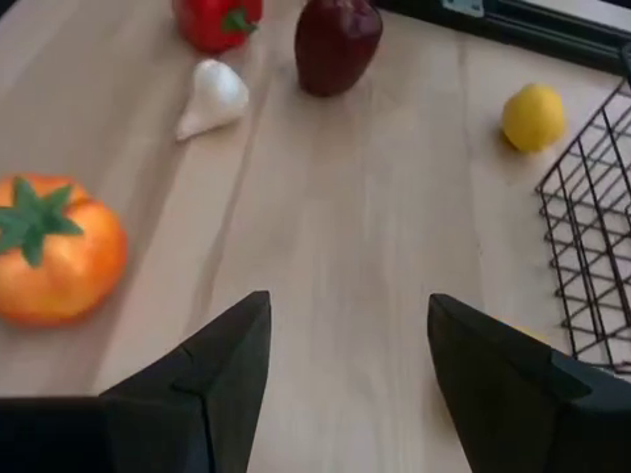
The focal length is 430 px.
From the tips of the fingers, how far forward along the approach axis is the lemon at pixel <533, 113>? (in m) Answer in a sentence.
Moving straight along its axis, the tool tip reaches the level of the lemon at pixel <533, 113> after 0.293 metres.
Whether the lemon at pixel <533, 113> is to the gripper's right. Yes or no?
Yes.
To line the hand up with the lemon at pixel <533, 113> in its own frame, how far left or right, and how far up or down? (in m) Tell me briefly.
It's 0.184 metres right and 0.029 metres up.
